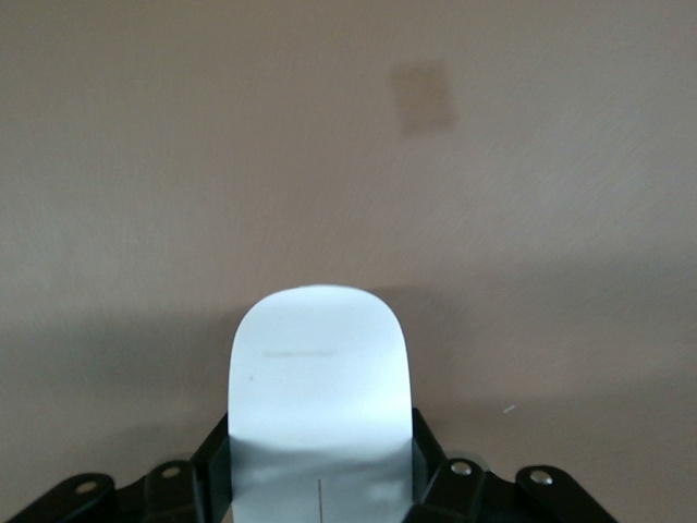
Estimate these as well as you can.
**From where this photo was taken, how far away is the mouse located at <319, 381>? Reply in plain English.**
Roughly 132 millimeters from the viewpoint.

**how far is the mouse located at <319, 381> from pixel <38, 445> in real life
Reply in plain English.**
Around 128 millimeters, point to point.

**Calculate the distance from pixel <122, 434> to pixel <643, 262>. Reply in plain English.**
Best guess: 222 millimeters.

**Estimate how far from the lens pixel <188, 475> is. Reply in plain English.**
About 113 millimeters from the camera.

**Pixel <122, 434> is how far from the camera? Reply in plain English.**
About 170 millimeters.

